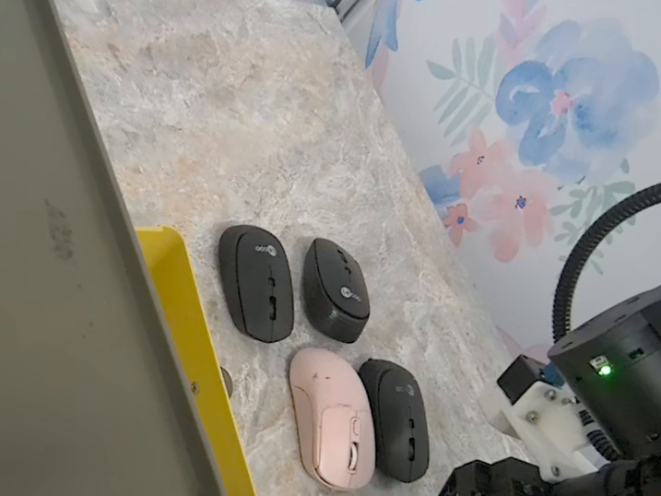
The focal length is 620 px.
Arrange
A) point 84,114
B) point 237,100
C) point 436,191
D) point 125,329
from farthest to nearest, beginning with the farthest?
point 436,191 → point 237,100 → point 84,114 → point 125,329

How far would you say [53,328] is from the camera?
150mm

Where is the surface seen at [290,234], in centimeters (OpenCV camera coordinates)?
(-4.0, -1.0, 57.7)

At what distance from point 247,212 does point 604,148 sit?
381mm

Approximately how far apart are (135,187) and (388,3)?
1.665 feet

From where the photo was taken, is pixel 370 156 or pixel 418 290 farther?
pixel 370 156

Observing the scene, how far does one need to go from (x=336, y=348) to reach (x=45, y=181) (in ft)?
1.313

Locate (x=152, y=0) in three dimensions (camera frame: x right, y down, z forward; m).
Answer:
(-0.174, -0.223, 0.605)

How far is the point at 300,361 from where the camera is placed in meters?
0.491

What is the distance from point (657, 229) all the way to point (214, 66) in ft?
1.475

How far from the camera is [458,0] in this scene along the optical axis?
32.20 inches

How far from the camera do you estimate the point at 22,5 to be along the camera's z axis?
19.3 centimetres

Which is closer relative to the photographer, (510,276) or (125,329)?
(125,329)

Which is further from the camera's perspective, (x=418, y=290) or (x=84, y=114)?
(x=418, y=290)

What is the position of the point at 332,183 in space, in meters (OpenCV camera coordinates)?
(-0.005, -0.057, 0.657)

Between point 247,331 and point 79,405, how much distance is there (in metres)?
0.332

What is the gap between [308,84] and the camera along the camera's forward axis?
0.717 meters

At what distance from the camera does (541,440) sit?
420 mm

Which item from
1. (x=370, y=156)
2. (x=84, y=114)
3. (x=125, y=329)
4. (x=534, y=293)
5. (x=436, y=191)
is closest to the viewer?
(x=125, y=329)

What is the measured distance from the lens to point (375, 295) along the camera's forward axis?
2.036 feet

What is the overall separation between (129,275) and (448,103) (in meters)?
0.700

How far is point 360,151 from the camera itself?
72.3 cm

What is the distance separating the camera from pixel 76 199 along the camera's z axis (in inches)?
6.85
